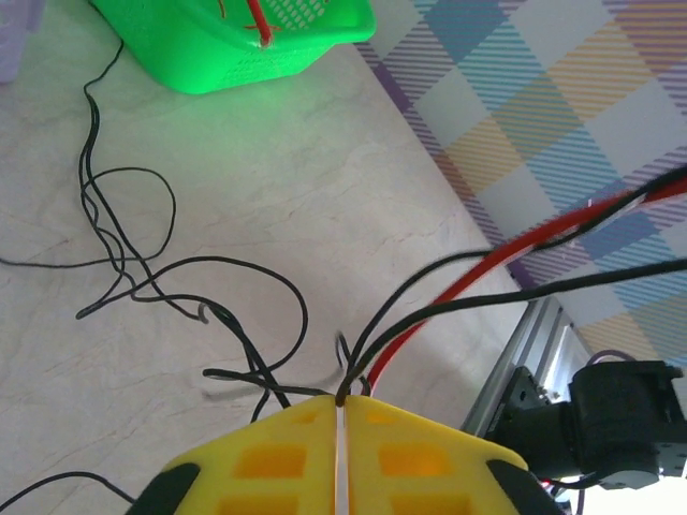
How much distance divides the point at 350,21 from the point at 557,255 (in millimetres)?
448

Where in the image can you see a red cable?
[498, 255]

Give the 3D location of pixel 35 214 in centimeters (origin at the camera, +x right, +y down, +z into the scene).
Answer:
(-17.1, -2.6, 23.7)

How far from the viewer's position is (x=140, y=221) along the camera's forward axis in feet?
0.902

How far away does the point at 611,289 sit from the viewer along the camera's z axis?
1.996ft

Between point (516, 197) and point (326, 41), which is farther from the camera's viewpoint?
point (516, 197)

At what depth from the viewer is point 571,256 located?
24.55 inches

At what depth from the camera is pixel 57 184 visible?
0.252 meters

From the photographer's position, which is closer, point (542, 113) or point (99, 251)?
point (99, 251)

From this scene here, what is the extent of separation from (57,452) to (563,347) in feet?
1.970

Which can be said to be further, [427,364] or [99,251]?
[427,364]

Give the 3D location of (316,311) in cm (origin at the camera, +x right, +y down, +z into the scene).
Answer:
(-1.7, 4.2, 33.6)

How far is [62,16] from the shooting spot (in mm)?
308

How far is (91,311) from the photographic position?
23.3cm

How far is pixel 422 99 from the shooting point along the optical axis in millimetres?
663

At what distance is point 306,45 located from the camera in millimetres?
321

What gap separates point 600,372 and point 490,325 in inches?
6.14

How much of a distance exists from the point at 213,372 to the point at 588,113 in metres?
0.565
